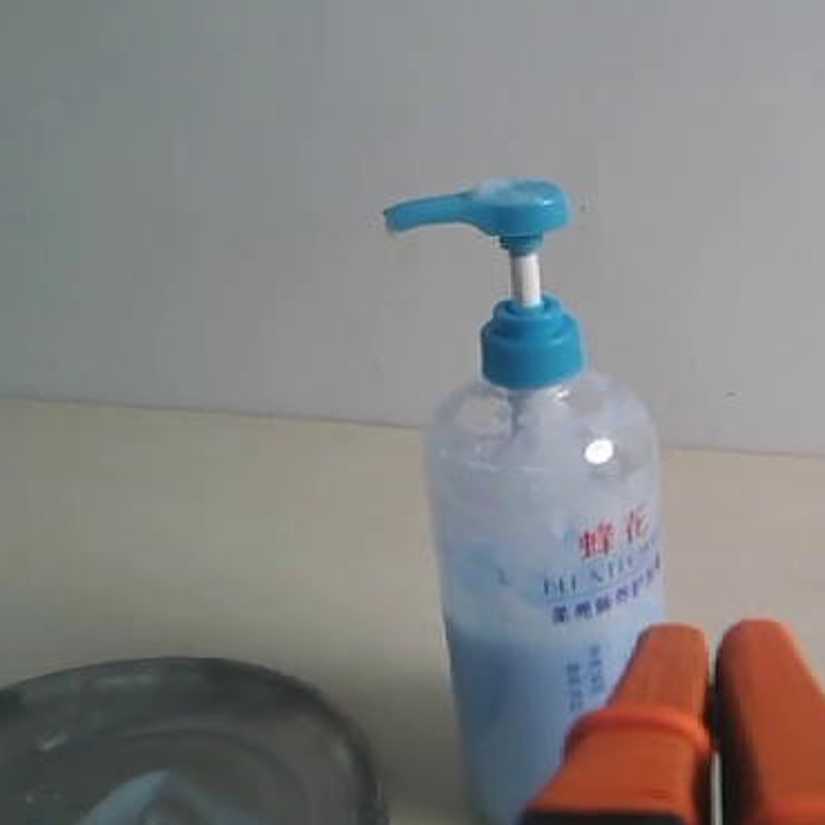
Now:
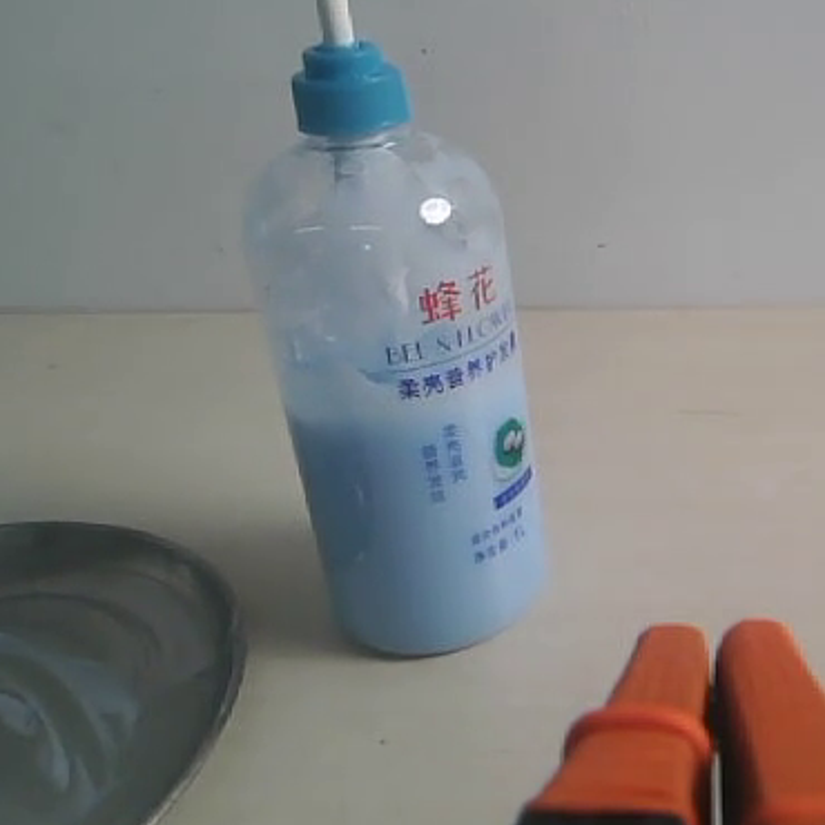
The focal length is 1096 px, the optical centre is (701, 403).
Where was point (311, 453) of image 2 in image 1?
[464, 656]
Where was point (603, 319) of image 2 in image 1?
[727, 466]
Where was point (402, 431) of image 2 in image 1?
[551, 651]
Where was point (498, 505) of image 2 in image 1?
hidden
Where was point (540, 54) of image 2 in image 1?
[689, 221]
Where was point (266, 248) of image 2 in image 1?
[445, 480]
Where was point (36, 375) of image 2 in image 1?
[204, 485]
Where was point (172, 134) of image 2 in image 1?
[344, 268]
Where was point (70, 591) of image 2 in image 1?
[230, 735]
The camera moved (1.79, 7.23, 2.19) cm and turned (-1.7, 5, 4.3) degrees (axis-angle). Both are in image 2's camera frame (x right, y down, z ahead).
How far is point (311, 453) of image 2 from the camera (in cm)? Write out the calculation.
In image 1: (464, 656)
Lens distortion: small
With the camera's turn undone = (464, 656) rotated by (1.7, -5, -4.3) degrees = (383, 648)
Disparity in y = 648 − 453 = 195 px
Pixels from centre = 648 − 403 = 245 px
Depth = (focal length × move down − pixels from centre × move ahead) / disparity = (1096 × 7.23 − 245 × 2.19) / 195 = (7924.08 − 536.55) / 195 = 7387.53 / 195 = 37.9 cm
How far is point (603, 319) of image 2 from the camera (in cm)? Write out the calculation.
In image 1: (727, 466)
Lens distortion: small
With the camera's turn undone = (727, 466) rotated by (1.7, -5, -4.3) degrees = (635, 435)
Disparity in y = 435 − 319 = 116 px
Pixels from centre = 435 − 403 = 32 px
Depth = (focal length × move down − pixels from centre × move ahead) / disparity = (1096 × 7.23 − 32 × 2.19) / 116 = (7924.08 − 70.08) / 116 = 7854 / 116 = 67.7 cm
